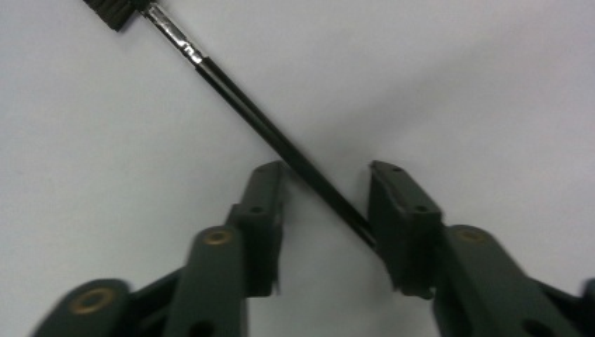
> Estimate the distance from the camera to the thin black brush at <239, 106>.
Depth: 9.8 centimetres.
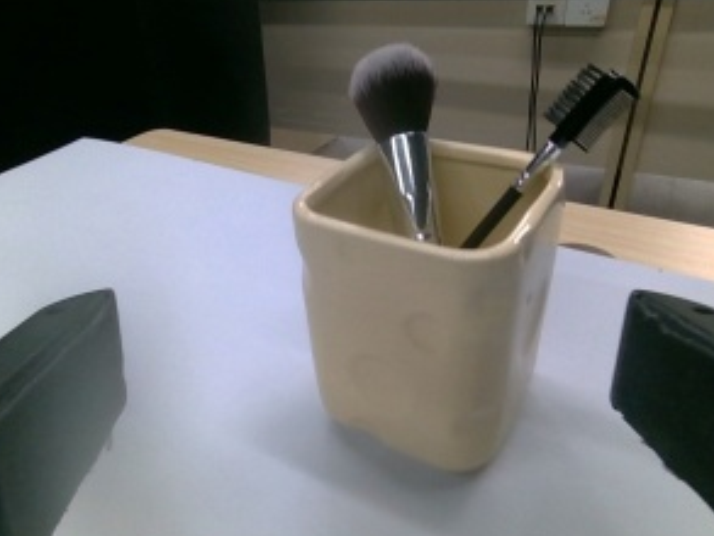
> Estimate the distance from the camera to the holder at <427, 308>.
Depth: 16.9 centimetres.
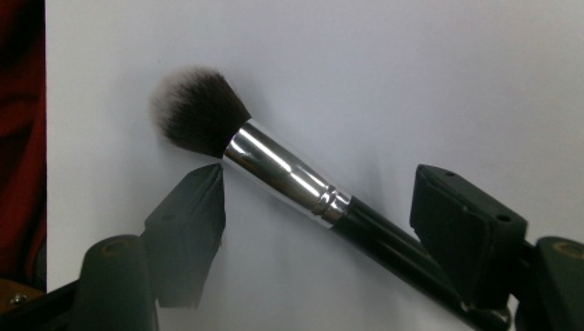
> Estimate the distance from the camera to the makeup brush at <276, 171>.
Depth: 11.5 centimetres.
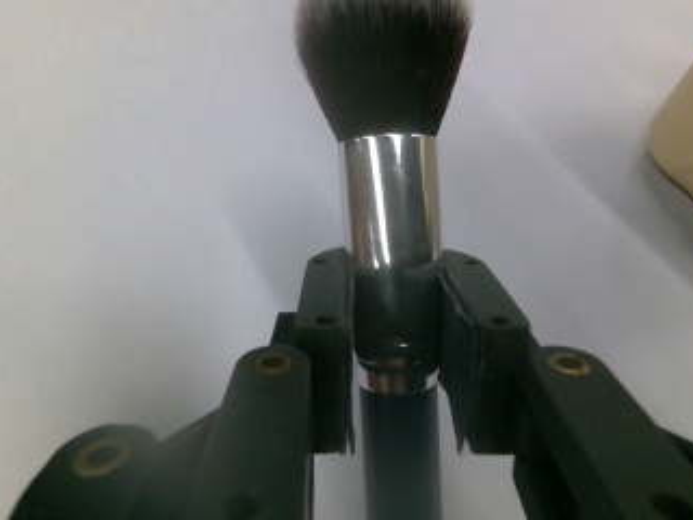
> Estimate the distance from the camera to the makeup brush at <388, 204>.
Depth: 7.9 centimetres.
